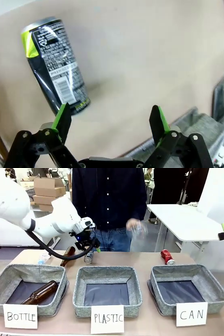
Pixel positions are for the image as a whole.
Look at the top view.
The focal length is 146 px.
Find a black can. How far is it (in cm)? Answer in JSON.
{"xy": [56, 69], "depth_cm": 15.0}
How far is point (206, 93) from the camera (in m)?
0.320
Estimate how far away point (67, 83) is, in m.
0.156
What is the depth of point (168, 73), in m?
0.258
